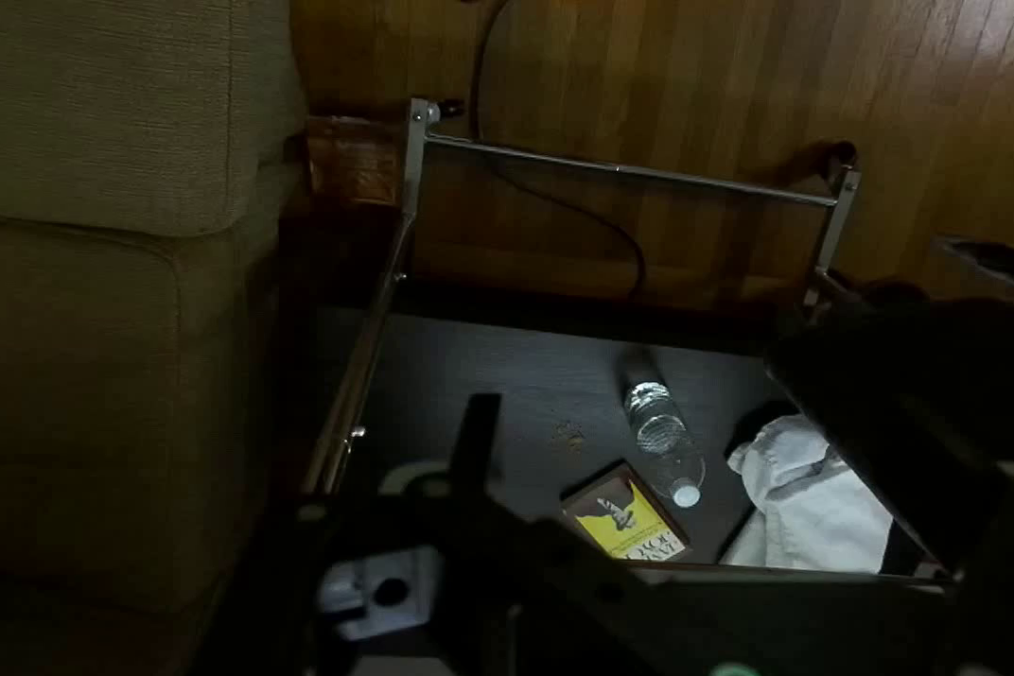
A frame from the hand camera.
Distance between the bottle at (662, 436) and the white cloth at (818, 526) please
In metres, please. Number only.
0.270

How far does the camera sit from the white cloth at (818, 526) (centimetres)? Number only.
89.3

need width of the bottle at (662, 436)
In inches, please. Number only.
2.3

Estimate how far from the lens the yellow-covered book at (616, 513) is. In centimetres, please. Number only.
92.8

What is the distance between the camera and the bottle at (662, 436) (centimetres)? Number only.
79.5

